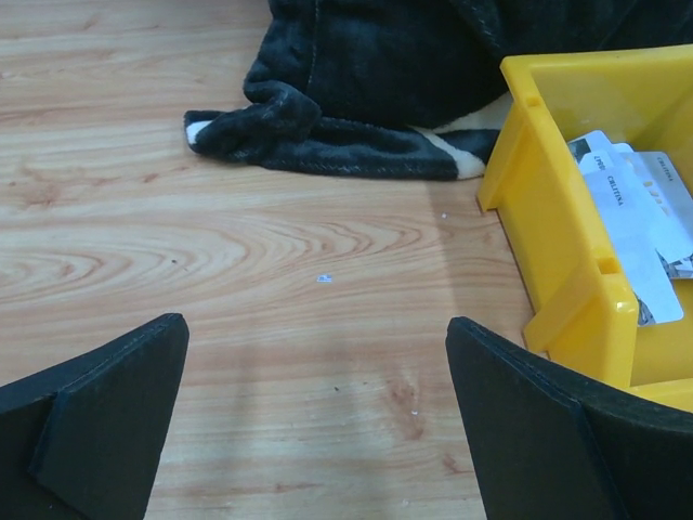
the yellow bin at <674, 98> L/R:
Right
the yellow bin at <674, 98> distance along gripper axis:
14.5 centimeters
